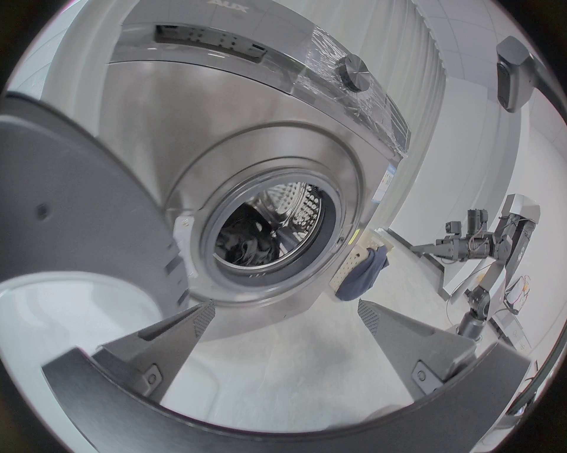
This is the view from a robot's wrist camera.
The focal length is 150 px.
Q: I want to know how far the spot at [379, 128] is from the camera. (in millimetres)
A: 237 mm
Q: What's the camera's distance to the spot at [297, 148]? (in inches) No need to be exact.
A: 8 in
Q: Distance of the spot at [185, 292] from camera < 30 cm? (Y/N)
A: Y
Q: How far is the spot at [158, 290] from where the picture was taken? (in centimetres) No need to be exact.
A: 14 cm
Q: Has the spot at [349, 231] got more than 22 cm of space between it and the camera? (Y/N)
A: Y
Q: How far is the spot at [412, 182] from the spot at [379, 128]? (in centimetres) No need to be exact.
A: 232 cm
